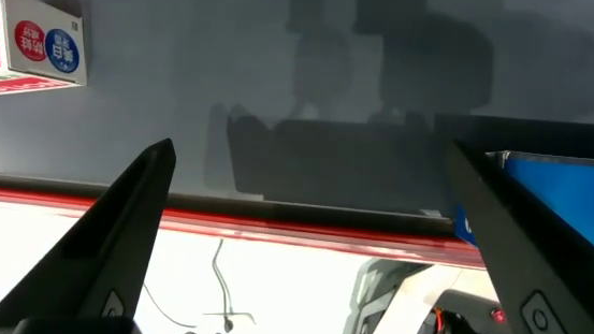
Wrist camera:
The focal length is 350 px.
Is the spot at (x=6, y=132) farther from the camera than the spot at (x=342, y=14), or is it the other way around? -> the spot at (x=6, y=132)
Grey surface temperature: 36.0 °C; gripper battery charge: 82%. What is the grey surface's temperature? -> The grey surface's temperature is 36.0 °C.
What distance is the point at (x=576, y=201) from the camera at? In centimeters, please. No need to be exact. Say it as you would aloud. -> eleven centimetres
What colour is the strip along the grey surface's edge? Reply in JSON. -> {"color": "red"}
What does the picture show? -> A gripper's two dark fingers reach over a grey surface with a red edge, with a white box at the upper left and a blue box at the right.
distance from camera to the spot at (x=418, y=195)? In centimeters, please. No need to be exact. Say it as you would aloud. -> seventeen centimetres
